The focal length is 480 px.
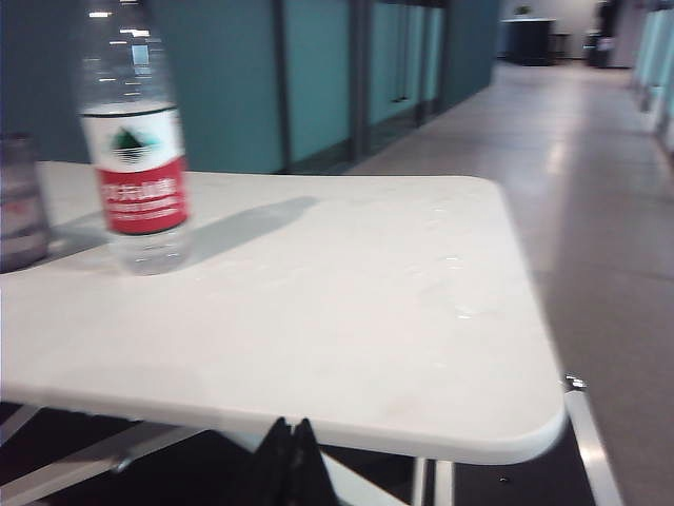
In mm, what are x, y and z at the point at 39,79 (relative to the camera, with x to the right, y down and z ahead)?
(-978, -554, 1547)

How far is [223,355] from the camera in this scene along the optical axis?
0.29 m

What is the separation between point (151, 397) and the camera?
0.26 metres

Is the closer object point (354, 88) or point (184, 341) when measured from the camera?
point (184, 341)

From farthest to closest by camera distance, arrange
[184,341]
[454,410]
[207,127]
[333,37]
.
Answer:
[333,37] → [207,127] → [184,341] → [454,410]

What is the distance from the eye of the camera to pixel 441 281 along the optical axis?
0.38m

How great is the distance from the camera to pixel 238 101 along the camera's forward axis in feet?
8.33

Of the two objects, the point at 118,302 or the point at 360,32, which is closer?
the point at 118,302

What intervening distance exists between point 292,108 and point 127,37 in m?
2.82

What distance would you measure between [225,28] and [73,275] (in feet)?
7.48

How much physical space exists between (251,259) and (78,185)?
0.35 metres

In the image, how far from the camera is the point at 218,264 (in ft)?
1.35

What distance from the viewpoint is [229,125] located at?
2.50m

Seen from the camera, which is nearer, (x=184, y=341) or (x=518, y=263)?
(x=184, y=341)

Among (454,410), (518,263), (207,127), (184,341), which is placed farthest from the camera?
(207,127)

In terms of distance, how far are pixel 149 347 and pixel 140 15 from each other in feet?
0.77

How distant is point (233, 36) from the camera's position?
2415mm

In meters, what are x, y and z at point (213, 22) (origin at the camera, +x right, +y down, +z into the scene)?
(-0.612, -1.078, 2.270)

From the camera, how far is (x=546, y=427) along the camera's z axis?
0.782 ft

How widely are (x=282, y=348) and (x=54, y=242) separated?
0.864ft

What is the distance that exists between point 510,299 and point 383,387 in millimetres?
137

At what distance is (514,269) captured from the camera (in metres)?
0.39

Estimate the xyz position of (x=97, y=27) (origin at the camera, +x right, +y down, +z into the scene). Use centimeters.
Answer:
(-16.9, -15.4, 33.1)
